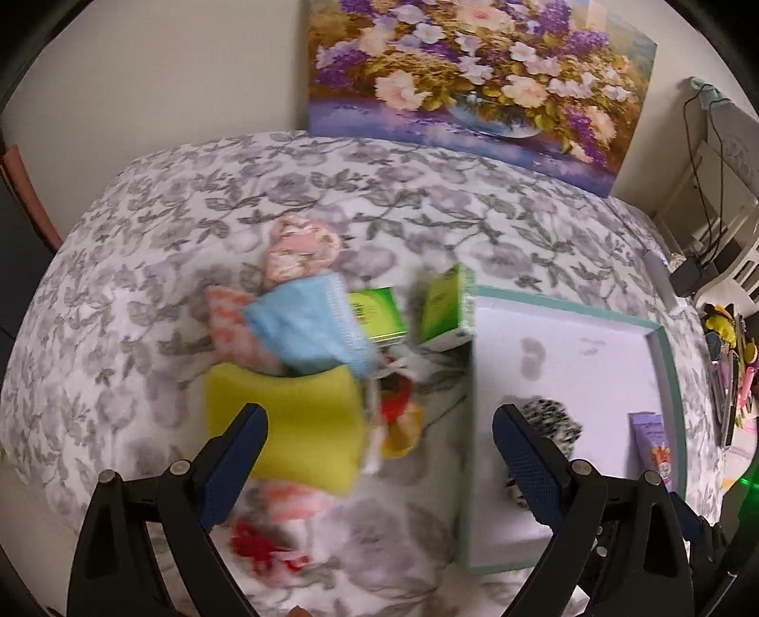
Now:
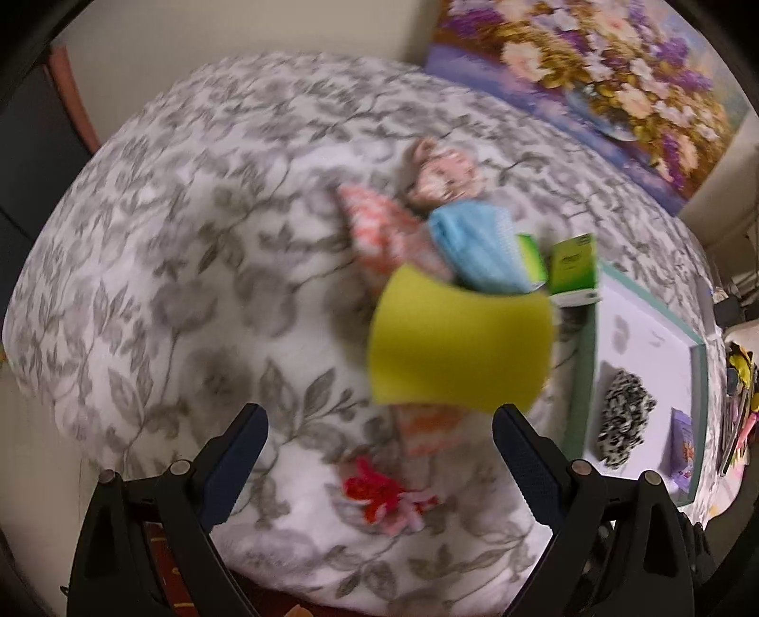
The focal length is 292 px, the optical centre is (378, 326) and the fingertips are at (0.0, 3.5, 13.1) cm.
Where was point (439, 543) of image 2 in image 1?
[332, 597]
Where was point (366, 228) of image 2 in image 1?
[221, 327]
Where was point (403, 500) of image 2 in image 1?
[274, 557]
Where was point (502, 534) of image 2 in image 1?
[403, 590]
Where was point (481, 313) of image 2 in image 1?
[271, 403]
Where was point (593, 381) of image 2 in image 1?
[477, 431]
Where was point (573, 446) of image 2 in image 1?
[464, 502]
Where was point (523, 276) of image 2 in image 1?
[346, 345]
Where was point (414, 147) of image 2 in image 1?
[279, 227]
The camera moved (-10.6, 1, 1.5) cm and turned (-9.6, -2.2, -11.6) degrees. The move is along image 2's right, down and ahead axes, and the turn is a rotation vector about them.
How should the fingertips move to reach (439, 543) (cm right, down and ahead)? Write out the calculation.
Same point in image 1: (332, 597)
Lens distortion: too large to triangulate
Estimated depth: about 15.8 cm
Right of the camera: about 4.2 cm
Down from the camera: about 15.1 cm
From the fingertips = (right, down, depth) - fingertips = (4.2, 15.1, 15.8) - (0.0, 3.5, 13.1) = (4.2, 11.6, 2.7) cm
Would closing now pinch that exact spot? no
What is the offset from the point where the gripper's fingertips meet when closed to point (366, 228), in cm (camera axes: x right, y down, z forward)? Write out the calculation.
Same point in image 1: (221, 327)
Lens distortion: too large to triangulate
Estimated depth: about 19.7 cm
Right of the camera: about -0.8 cm
Down from the camera: about -6.9 cm
From the fingertips = (right, down, depth) - fingertips = (-0.8, -6.9, 19.7) - (0.0, 3.5, 13.1) = (-0.8, -10.4, 6.6) cm
Would closing now pinch that exact spot? no
